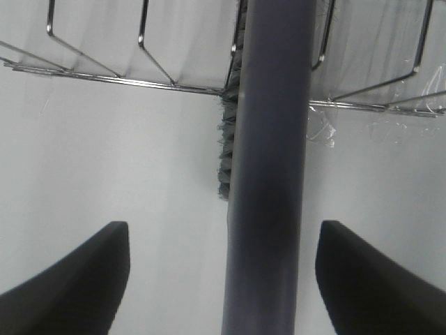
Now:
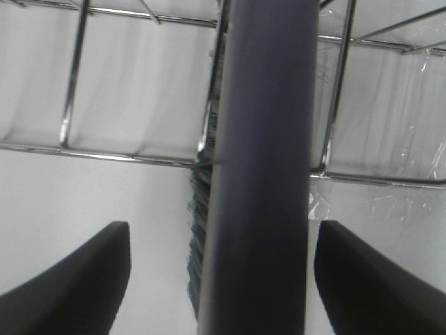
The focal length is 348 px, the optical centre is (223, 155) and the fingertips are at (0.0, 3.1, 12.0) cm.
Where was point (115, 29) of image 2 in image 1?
out of view
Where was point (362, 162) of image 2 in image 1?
[365, 92]
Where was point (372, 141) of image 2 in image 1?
[374, 73]
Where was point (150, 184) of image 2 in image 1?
[188, 110]
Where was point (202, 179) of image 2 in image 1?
[229, 107]
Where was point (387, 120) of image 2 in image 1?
[387, 54]
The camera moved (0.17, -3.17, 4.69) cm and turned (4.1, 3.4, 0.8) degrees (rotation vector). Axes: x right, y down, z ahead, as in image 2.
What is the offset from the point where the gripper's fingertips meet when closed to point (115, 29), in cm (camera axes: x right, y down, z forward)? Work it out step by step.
Same point in image 1: out of view, so can't triangulate
Depth by eye ≈ 19.8 cm
Right of the camera = (x - centre x) · depth / focal length = (115 - 223) · 19.8 / 348 = -6.1 cm
Down from the camera = (y - centre y) · depth / focal length = (29 - 155) · 19.8 / 348 = -7.2 cm
From the fingertips = (right, down, depth) - fingertips = (-6.1, -7.2, 19.8) - (0.0, 3.1, 12.0) = (-6.1, -10.3, 7.8) cm
Would the fingertips close on that exact spot? no
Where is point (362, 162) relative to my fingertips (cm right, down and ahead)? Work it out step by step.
Same point in image 1: (365, 92)
Lens distortion: small
With the camera's turn undone = (365, 92) rotated by (-4.1, -3.4, -0.8) degrees = (339, 117)
Shift in y = 117 - 162 = -45 px
Pixels from centre = 117 - 155 = -38 px
Depth = (focal length · move down - pixels from centre · move ahead) / shift = (348 · (-3.17) - (-38) · 4.69) / (-45) = (-1103.16 - (-178.22)) / (-45) = -924.94 / (-45) = 20.6 cm
Right of the camera = (x - centre x) · depth / focal length = (362 - 223) · 20.6 / 348 = 8.2 cm
Down from the camera = (y - centre y) · depth / focal length = (162 - 155) · 20.6 / 348 = 0.4 cm
From the fingertips = (right, down, depth) - fingertips = (8.2, 0.4, 20.6) - (0.0, 3.1, 12.0) = (8.2, -2.7, 8.6) cm
Would the fingertips close on that exact spot? no
